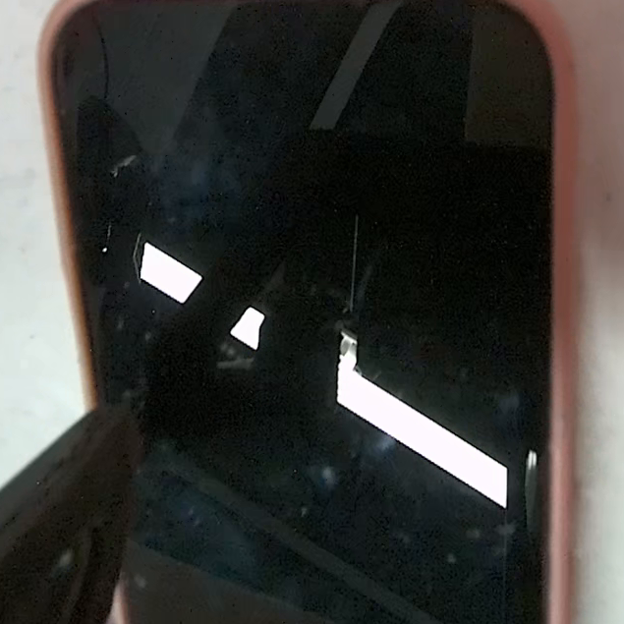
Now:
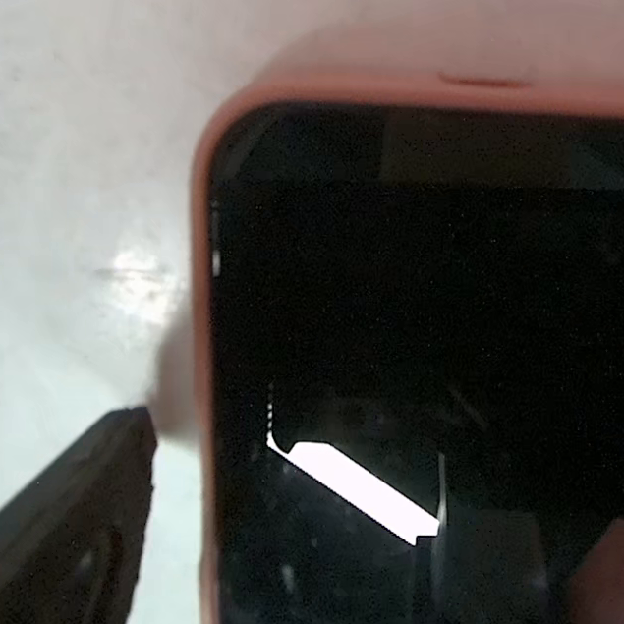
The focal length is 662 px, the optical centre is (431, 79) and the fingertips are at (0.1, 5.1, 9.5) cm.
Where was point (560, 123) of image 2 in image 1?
[344, 2]
